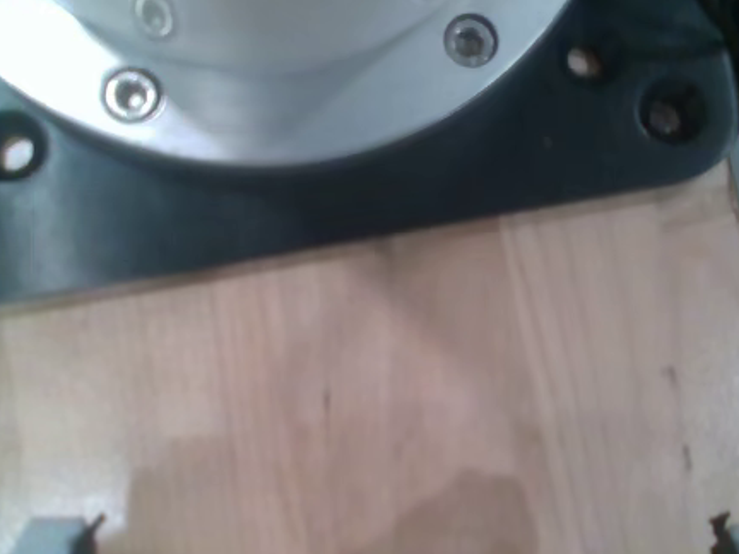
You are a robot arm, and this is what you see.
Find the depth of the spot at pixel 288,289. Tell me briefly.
0.175 m from the camera.
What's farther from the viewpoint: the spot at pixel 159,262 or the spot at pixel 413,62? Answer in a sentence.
I'd go with the spot at pixel 159,262.
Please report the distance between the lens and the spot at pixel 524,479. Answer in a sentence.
It's 0.173 m away.
